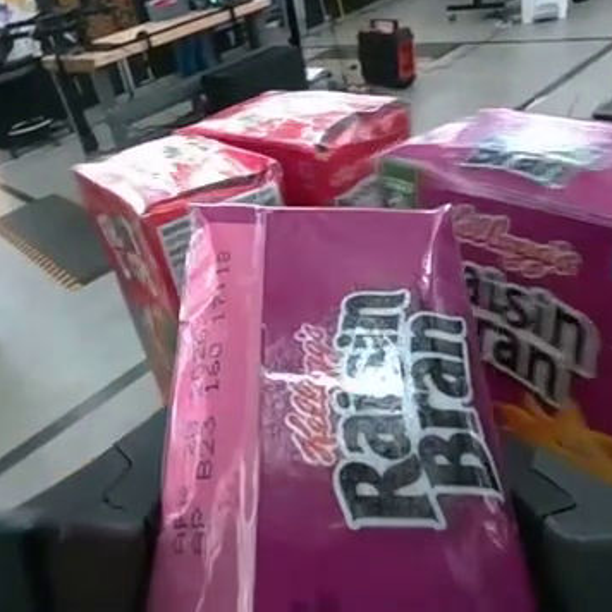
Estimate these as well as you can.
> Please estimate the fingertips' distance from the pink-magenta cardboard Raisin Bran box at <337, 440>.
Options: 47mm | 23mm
47mm
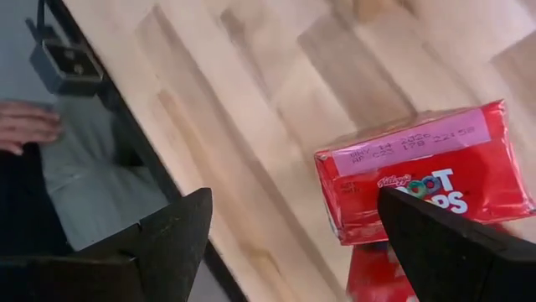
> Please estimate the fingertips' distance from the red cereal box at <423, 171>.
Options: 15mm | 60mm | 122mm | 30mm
60mm
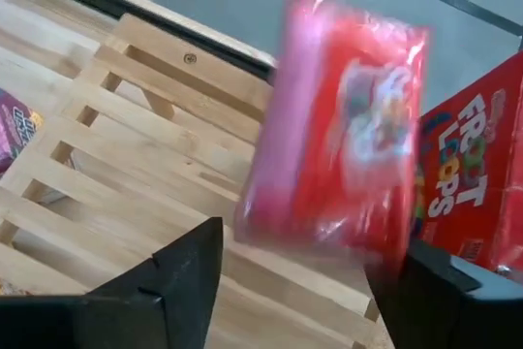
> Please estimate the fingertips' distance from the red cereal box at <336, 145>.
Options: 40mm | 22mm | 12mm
40mm
